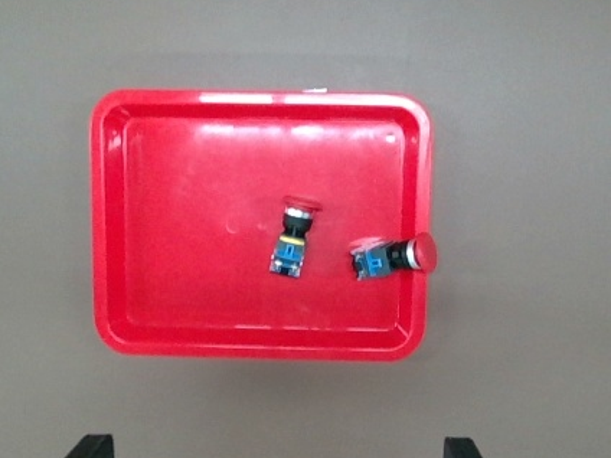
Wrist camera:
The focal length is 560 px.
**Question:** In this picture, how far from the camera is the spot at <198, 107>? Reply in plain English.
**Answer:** It's about 21.6 in away.

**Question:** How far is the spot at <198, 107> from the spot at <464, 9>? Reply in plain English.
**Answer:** Around 10.9 in, point to point.

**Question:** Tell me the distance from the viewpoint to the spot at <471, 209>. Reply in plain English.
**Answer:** Roughly 22.3 in.

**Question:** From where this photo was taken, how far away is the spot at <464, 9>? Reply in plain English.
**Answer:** Its depth is about 21.5 in.

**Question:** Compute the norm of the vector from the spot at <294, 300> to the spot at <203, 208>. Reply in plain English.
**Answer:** 5.3 in

